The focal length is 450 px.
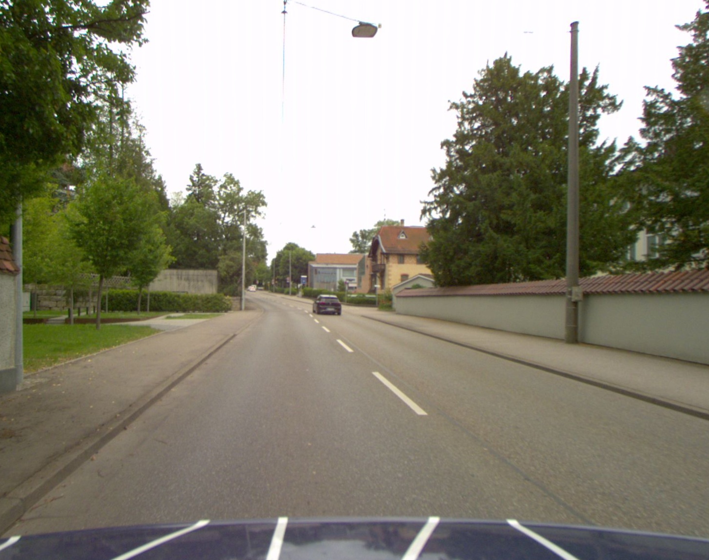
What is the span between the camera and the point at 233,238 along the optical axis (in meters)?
59.8

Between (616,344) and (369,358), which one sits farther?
(616,344)

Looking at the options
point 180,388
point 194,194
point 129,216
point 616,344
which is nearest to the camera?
point 180,388

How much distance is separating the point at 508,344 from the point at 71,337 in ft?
46.4

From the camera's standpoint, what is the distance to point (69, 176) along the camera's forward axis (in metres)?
4.43

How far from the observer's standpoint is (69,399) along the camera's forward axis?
592 cm

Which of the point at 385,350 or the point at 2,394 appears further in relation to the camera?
the point at 385,350

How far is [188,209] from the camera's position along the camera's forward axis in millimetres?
58868

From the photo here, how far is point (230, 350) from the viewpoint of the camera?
1245 centimetres

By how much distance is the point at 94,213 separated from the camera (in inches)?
589

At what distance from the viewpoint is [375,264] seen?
3059 inches

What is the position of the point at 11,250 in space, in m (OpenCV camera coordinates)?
(-5.14, -0.45, 5.96)

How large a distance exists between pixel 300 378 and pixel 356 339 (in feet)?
24.8

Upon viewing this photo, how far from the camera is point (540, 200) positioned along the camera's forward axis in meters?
21.3

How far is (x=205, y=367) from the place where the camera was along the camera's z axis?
9673 mm

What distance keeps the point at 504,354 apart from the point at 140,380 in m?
9.51

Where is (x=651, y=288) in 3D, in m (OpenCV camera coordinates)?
(6.83, 0.24, 11.84)

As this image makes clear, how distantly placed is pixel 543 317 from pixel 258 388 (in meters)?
11.4

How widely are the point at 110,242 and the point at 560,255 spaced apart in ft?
61.0

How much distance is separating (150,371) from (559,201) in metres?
20.8

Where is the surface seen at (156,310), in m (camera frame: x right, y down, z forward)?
(-15.22, 2.34, 32.00)

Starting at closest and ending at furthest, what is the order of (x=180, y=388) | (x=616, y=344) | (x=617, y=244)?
1. (x=180, y=388)
2. (x=616, y=344)
3. (x=617, y=244)

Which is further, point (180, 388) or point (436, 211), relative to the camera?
point (436, 211)
